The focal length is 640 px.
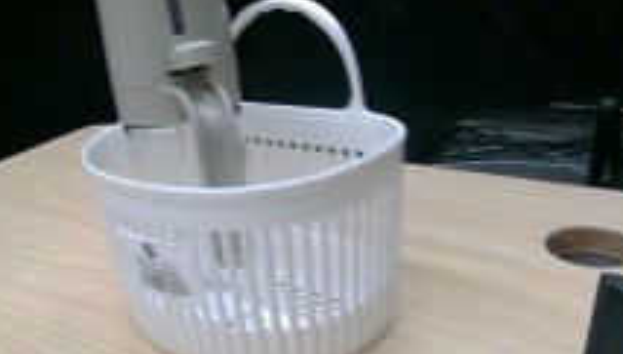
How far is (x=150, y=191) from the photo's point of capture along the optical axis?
25.5 centimetres

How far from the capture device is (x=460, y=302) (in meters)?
0.34

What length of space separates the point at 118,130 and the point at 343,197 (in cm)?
14.9

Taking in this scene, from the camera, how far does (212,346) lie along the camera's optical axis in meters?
0.29

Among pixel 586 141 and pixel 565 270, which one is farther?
pixel 586 141

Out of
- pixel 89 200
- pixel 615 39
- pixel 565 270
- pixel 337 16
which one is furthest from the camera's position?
pixel 337 16

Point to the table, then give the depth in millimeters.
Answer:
[595, 247], 414 millimeters

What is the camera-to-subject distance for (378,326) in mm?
308

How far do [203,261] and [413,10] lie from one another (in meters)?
1.71

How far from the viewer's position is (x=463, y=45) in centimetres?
228.2

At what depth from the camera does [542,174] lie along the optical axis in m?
2.01

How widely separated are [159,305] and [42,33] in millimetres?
1380

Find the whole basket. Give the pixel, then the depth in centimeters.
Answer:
(255, 253), 25.8 centimeters

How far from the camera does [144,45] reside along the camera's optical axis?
268 mm

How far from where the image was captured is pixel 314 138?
34.1 centimetres

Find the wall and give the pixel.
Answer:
[165, 273]

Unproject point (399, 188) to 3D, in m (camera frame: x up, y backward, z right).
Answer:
(-0.006, -0.293, 0.037)

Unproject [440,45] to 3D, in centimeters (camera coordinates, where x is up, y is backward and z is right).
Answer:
(39.7, -209.6, 38.1)

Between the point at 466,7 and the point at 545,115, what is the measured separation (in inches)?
17.57

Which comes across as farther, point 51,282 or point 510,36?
point 510,36
